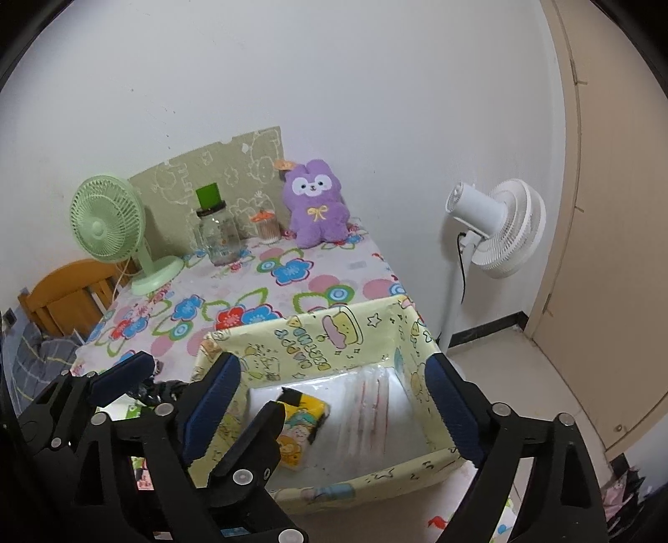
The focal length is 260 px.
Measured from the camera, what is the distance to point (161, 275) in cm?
54.7

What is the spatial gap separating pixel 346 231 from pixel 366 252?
85 mm

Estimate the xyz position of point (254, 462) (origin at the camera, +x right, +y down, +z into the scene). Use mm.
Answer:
(-28, 63, 74)

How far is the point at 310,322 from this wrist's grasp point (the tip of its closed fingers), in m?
0.100

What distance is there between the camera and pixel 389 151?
2.011 feet

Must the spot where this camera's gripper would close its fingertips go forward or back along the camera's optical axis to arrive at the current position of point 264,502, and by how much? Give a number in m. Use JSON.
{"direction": "back", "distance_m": 0.072}

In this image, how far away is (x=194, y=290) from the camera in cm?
49.5

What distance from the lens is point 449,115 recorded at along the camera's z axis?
562mm

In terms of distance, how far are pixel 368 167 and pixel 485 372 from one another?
1011 mm

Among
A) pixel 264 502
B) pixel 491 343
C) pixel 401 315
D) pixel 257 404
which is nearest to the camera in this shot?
pixel 264 502

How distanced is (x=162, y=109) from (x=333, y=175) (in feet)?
1.657

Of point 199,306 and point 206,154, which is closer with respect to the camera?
point 199,306

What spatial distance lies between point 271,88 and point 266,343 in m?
0.600

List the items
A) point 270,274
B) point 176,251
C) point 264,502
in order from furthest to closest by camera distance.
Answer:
1. point 176,251
2. point 270,274
3. point 264,502

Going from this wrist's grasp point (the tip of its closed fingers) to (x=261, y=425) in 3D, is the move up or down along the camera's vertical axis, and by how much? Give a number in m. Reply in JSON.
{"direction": "down", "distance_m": 0.019}

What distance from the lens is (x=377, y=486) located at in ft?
0.344

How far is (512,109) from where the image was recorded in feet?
1.774

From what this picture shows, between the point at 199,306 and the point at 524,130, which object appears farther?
the point at 524,130

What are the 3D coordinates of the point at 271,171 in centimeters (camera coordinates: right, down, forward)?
(-15.6, -29.4, 60.3)

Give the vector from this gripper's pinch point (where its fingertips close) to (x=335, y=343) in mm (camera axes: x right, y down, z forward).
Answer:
(3, 18, 111)

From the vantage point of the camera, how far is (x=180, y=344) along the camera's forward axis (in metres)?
0.357

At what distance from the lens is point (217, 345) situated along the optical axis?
22.0cm

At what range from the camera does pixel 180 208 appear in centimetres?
60.5

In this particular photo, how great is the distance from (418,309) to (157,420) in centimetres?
94.7

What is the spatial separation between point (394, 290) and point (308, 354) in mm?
208

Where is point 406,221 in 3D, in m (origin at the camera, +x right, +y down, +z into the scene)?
(0.221, -0.193, 0.732)

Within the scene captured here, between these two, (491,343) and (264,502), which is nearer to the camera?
(264,502)
